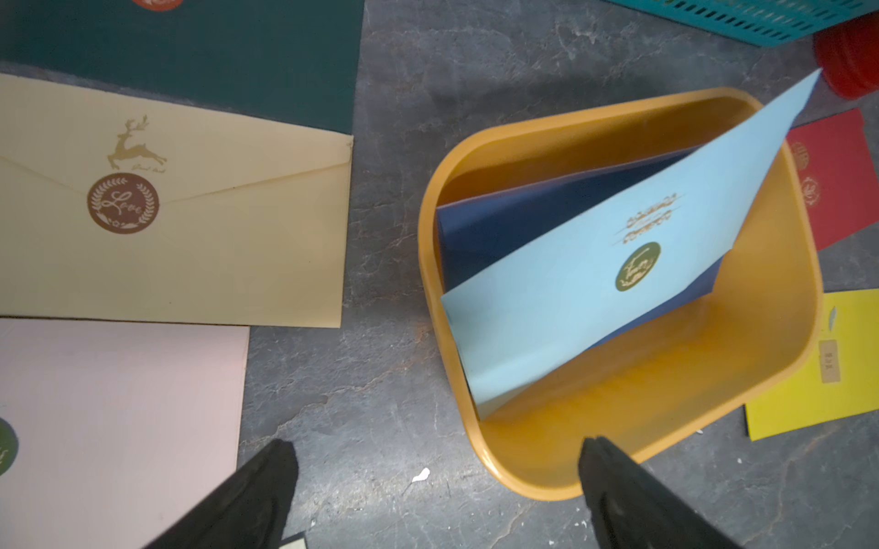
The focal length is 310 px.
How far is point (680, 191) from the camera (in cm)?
14.1
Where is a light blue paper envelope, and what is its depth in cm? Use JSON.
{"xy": [538, 305], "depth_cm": 14.3}
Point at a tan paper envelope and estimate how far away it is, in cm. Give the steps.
Pixel: (218, 243)
Opposite edges: (167, 321), (176, 105)
Span in pixels = √((176 − 167)² + (321 − 105)²) = 216 px
Physical span ≈ 10.7 cm
Distance = focal length × physical span ÷ span in pixels = 310 × 10.7 ÷ 216 = 15.4 cm
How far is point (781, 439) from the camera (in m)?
0.271
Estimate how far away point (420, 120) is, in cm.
19.8
